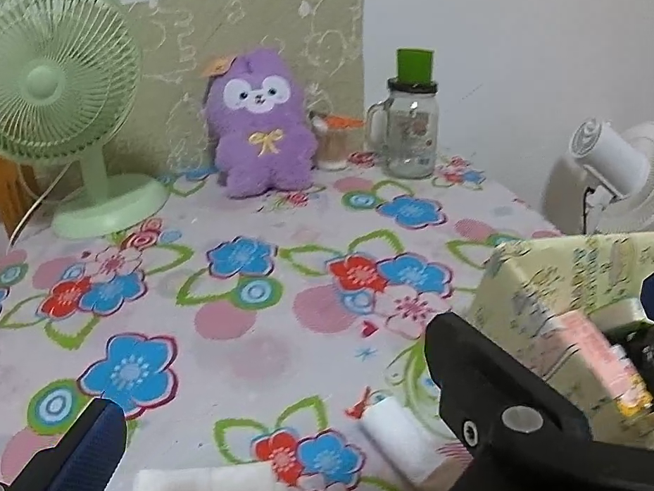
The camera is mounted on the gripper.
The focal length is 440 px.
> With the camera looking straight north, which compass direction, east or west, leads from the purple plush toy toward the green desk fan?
west
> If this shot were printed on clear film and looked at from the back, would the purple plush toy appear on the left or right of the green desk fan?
left
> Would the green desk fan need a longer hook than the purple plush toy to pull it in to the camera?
no
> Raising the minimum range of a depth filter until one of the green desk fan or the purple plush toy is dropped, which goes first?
the green desk fan
